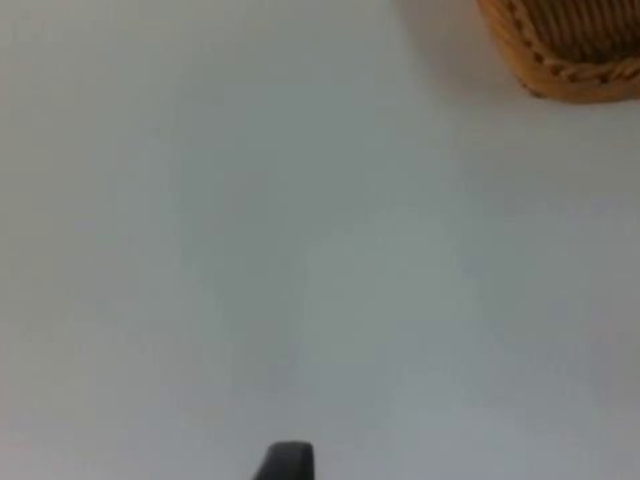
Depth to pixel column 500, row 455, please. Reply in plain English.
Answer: The camera is 34.9 cm from pixel column 500, row 455.
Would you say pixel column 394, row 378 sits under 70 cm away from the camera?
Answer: Yes
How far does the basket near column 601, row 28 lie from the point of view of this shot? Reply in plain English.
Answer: Somewhere near 38.0 cm.
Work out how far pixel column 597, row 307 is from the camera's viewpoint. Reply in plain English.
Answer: Roughly 36.6 cm.
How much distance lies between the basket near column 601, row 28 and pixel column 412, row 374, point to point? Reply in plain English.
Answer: Looks like 18.0 cm.
